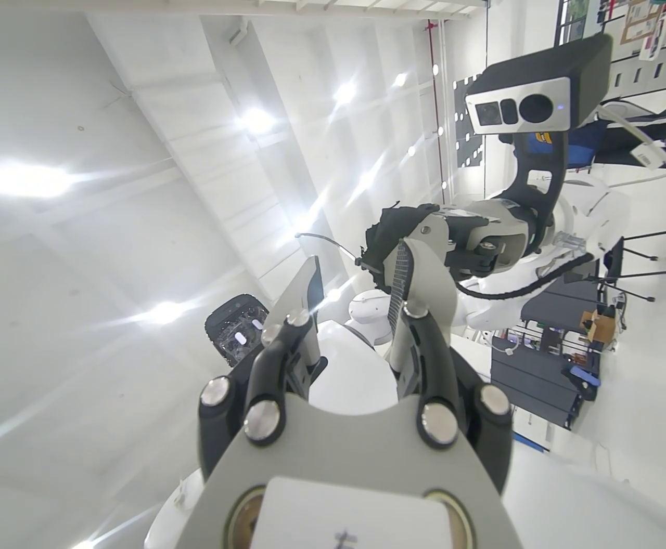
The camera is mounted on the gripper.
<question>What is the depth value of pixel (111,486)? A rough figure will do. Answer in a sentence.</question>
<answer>The picture puts pixel (111,486) at a depth of 3.1 metres.</answer>
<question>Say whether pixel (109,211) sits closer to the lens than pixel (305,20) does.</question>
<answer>Yes</answer>
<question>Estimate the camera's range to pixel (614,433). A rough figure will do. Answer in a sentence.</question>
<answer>Seen from the camera, pixel (614,433) lies at a depth of 2.8 metres.</answer>
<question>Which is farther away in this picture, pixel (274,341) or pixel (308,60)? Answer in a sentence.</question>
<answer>Of the two, pixel (274,341) and pixel (308,60), the farther is pixel (308,60).</answer>
